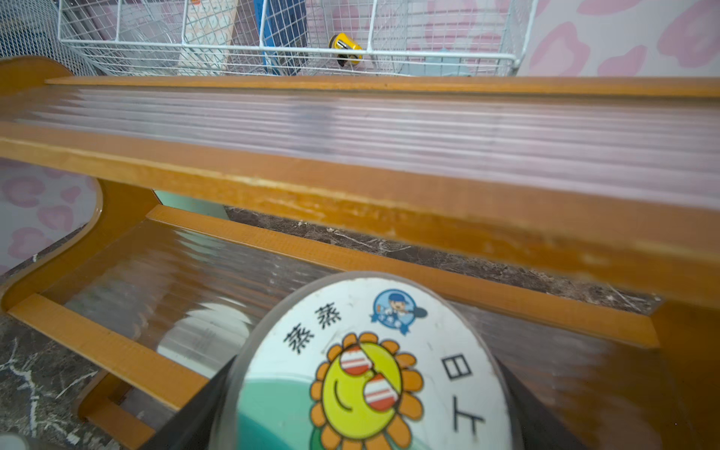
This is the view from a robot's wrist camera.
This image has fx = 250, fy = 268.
> closer one? the spot at pixel column 83, row 311 / the spot at pixel column 608, row 30
Answer in a sentence.
Looking at the spot at pixel column 83, row 311 and the spot at pixel column 608, row 30, the camera sits closer to the spot at pixel column 83, row 311.
> closer one? the spot at pixel column 458, row 324 / the spot at pixel column 123, row 213
Answer in a sentence.
Looking at the spot at pixel column 458, row 324 and the spot at pixel column 123, row 213, the camera sits closer to the spot at pixel column 458, row 324.
> closer one? the spot at pixel column 121, row 89 / the spot at pixel column 260, row 233
Answer in a sentence.
Looking at the spot at pixel column 121, row 89 and the spot at pixel column 260, row 233, the camera sits closer to the spot at pixel column 121, row 89.
